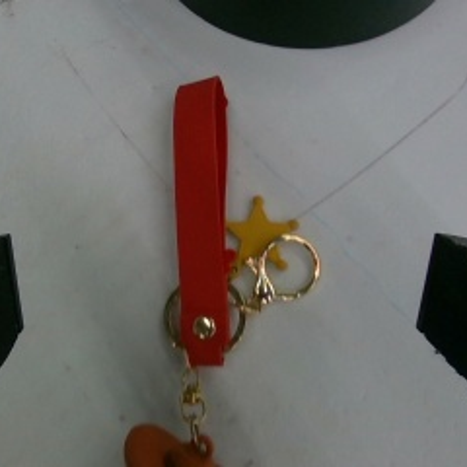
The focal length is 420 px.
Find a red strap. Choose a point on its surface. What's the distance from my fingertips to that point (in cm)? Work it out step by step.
Where the fingertips would meet: at (206, 257), depth ≈ 11.2 cm
Red strap: at (199, 125), depth ≈ 15.6 cm
Ahead = object depth − fingertip depth = 15.6 − 11.2 = 4.4 cm
Right of the fingertips ≈ 0.1 cm
Down from the fingertips ≈ -4.6 cm
Straight-line distance = √(ahead² + right² + down²) = √(4.4² + 0.1² + (-4.6)²) = 6.4 cm
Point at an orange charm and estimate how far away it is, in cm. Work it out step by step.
Location: (148, 448)
Edges: (125, 445), (211, 445)
Size in the image = 211 − 125 = 86 px
True size ≈ 2.9 cm
Distance = focal length × true size ÷ size in the image = 420 × 2.9 ÷ 86 = 14.2 cm
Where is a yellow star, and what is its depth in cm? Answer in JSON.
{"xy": [257, 230], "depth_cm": 16.1}
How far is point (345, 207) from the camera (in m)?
0.163
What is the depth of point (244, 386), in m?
0.147
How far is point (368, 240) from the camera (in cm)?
15.9
